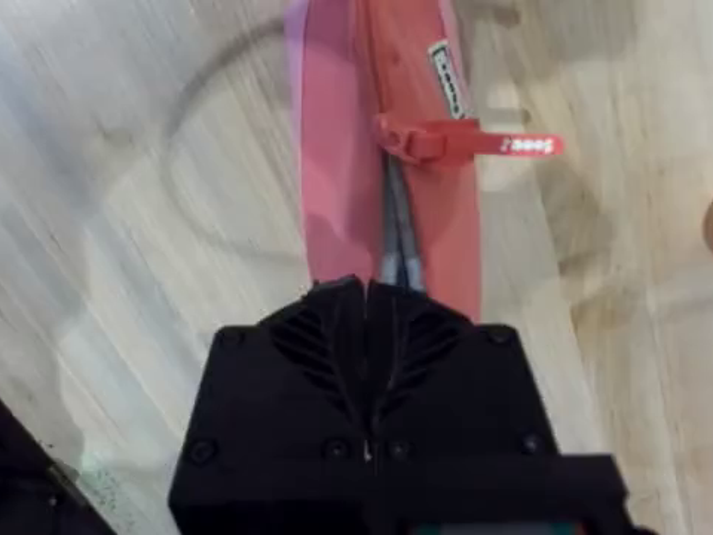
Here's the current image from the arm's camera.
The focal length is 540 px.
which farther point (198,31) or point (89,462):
Point (89,462)
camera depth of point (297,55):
25 centimetres
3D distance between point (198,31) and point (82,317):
19 centimetres
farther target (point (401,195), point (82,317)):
Point (82,317)
